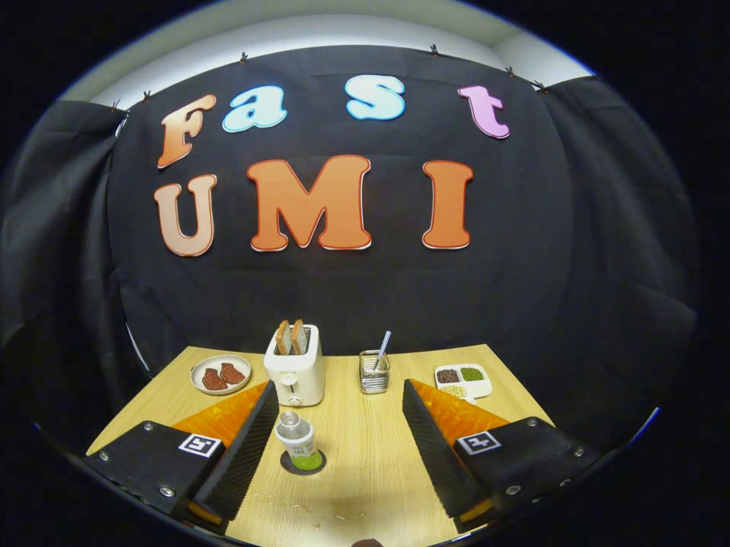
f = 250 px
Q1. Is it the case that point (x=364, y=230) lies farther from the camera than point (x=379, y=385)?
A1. Yes

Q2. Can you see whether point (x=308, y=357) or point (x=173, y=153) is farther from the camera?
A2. Point (x=173, y=153)

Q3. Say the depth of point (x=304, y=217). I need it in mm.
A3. Approx. 653 millimeters

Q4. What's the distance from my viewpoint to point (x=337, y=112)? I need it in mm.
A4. Approx. 586 millimeters

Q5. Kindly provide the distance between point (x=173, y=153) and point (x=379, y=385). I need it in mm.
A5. Approx. 1091 millimeters

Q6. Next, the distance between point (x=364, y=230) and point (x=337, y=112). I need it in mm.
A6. Approx. 429 millimeters

